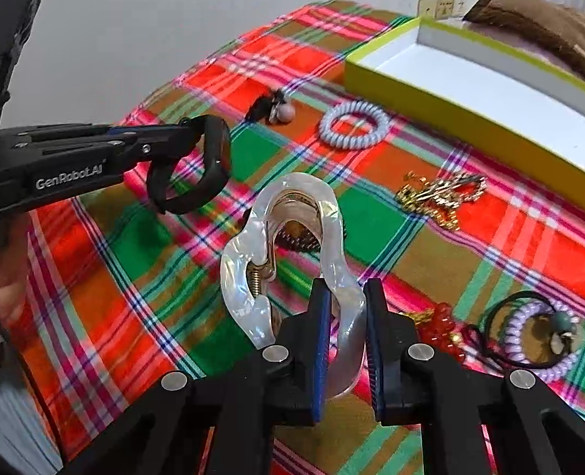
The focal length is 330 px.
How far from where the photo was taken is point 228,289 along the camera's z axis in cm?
11.9

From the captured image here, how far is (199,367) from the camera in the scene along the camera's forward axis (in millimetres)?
168

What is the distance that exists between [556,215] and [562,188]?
2.2 centimetres

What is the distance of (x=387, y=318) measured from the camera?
0.09 meters

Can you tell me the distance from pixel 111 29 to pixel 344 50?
2.335ft

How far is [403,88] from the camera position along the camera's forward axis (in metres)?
0.23

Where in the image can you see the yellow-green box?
(486, 115)

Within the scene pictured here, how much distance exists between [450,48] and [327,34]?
5.90 inches

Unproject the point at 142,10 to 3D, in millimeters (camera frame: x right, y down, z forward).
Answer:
(-419, -561, 641)

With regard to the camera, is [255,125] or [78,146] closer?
[78,146]

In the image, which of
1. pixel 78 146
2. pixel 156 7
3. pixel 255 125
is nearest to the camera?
pixel 78 146

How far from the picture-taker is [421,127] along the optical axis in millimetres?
238

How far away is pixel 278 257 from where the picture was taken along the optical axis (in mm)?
199

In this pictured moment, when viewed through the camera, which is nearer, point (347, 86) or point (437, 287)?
point (437, 287)

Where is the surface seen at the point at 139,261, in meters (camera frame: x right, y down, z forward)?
(-0.106, 0.018, 0.211)

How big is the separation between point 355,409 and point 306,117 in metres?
0.22

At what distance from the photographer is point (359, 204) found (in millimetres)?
209

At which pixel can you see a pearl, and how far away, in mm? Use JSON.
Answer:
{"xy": [274, 110], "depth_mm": 265}

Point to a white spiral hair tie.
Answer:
(354, 124)

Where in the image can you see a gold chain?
[440,190]

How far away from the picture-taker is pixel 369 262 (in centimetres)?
18.8
